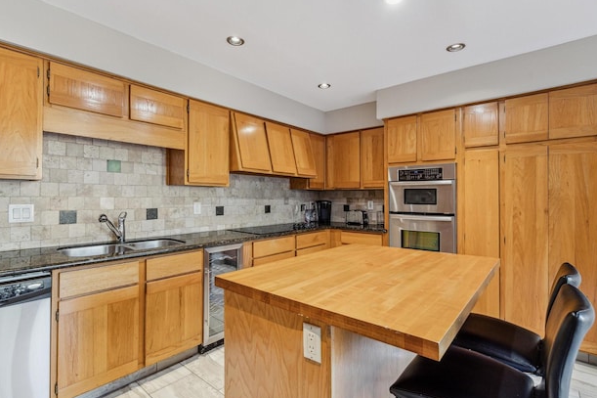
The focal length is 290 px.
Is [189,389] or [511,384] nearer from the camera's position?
[511,384]

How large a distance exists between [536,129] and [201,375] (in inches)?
139

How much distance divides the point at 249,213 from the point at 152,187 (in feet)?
4.11

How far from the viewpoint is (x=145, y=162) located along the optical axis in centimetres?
278

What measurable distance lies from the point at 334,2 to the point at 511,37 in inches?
61.4

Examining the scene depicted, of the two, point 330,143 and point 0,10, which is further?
point 330,143

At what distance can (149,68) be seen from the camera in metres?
2.46

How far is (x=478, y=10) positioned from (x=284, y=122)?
7.54ft

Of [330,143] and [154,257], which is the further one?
[330,143]

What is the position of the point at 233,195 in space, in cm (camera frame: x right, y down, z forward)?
(-80, -5, 360)

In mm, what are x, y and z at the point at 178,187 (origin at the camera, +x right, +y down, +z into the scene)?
(-1231, -121, 3038)

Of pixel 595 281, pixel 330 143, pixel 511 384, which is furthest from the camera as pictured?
pixel 330 143

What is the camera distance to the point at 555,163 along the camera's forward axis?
255 cm

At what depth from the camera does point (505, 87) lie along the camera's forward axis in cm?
274

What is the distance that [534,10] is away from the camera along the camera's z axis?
2.02 metres

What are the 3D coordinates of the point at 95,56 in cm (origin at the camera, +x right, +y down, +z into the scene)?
(-148, -104, 216)

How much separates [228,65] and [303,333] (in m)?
2.63

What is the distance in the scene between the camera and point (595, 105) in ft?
7.79

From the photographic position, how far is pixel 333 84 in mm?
3392

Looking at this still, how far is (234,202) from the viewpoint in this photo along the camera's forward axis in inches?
142

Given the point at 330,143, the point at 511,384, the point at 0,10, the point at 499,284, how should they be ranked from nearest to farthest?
the point at 511,384 → the point at 0,10 → the point at 499,284 → the point at 330,143

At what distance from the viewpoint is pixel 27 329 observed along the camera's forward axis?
5.44ft

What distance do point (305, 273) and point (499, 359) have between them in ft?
3.32
